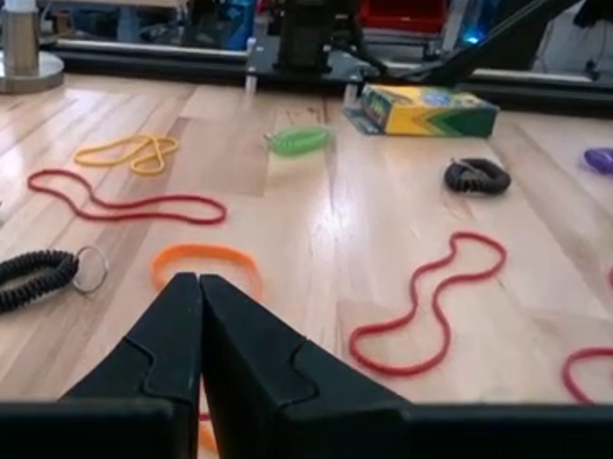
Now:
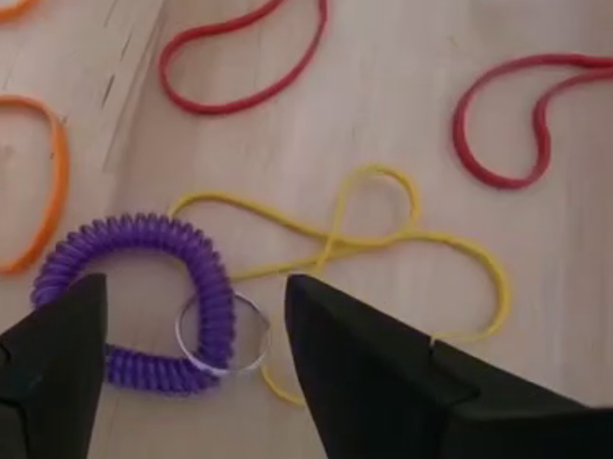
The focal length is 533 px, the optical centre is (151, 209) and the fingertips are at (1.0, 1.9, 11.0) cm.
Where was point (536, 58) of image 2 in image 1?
[598, 349]
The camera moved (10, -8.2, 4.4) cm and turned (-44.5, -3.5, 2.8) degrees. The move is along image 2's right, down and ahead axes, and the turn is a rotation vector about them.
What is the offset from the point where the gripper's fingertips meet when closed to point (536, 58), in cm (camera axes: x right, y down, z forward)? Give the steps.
Same point in image 1: (598, 349)
Lens distortion: small
Without the rotation = (598, 349) rotated by (44.5, 3.5, -2.8) degrees = (720, -131)
Disparity in y = -131 - 58 = -189 px
Pixels from centre = -131 - 209 = -340 px
Depth = (focal length * move down - pixels from centre * move ahead) / disparity = (533 * (-8.2) - (-340) * 4.4) / (-189) = (-4370.6 - (-1496)) / (-189) = -2874.6 / (-189) = 15.2 cm
Right of the camera ~ 11.1 cm
Down from the camera ~ -4.4 cm
Offset = (right, down, depth) - fingertips = (11.1, -4.4, 15.2) - (1.0, 1.9, 11.0) = (10.1, -6.3, 4.2) cm
Would closing now pinch that exact spot? no
